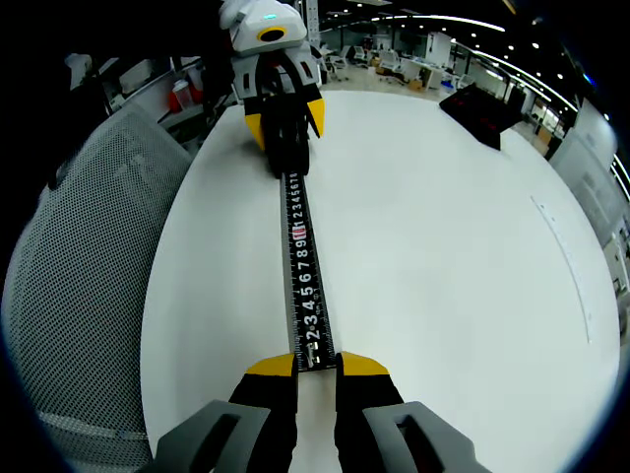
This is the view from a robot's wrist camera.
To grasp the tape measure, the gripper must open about 2.3 centimetres.
